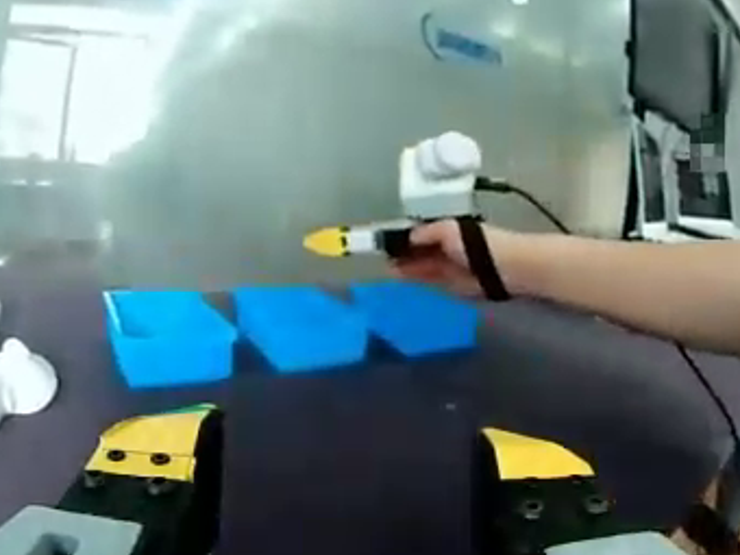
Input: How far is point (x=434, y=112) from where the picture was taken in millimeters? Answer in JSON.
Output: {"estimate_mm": 917}
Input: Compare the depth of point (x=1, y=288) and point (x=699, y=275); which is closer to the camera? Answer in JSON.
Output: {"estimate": "point (x=699, y=275)"}
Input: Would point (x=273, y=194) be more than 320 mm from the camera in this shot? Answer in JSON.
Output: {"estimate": true}
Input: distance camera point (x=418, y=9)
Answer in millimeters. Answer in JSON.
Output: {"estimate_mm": 837}
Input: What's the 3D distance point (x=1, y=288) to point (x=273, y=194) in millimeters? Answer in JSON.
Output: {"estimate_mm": 498}
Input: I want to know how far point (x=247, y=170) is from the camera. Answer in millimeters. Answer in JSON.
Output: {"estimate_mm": 746}
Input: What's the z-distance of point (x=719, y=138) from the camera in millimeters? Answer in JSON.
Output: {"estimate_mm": 989}
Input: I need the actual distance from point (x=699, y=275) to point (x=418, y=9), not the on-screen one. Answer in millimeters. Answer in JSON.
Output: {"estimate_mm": 791}
